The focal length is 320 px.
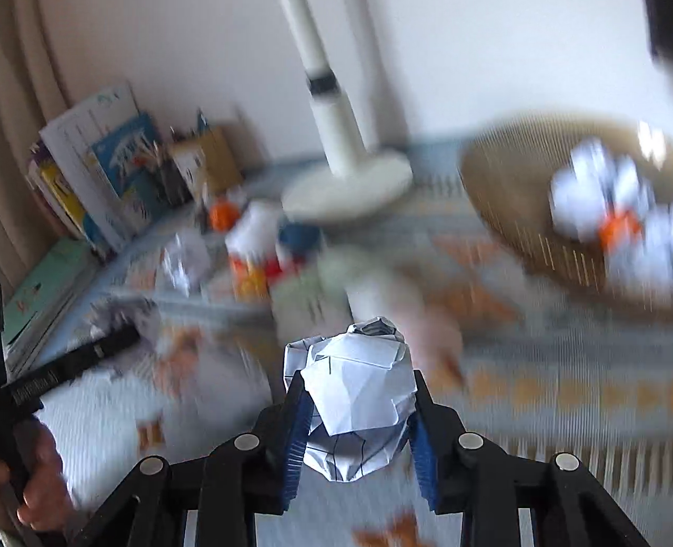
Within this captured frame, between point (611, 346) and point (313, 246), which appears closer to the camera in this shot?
point (611, 346)

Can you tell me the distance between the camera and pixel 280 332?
0.224 meters

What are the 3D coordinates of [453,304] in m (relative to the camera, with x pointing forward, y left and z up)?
(0.203, -0.076, -0.019)

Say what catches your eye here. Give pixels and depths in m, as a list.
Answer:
- woven basket [509,171]: 0.243 m

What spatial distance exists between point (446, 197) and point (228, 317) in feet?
0.742

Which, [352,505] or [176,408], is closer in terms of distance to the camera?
[352,505]

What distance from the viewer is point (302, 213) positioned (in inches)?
13.06

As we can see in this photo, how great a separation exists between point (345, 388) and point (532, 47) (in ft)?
1.224

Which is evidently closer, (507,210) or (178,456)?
(178,456)

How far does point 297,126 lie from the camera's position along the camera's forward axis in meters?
0.451

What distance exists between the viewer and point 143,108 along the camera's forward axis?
0.526m

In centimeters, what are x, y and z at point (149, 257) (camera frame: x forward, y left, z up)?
(41.5, 27.0, 2.7)

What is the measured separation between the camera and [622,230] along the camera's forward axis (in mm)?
148

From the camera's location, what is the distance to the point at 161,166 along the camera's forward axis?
521 mm

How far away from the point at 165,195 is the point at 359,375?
0.589m

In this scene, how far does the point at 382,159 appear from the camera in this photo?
14.07 inches

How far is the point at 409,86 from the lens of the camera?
342mm

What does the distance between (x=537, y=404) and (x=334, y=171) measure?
1.047 feet
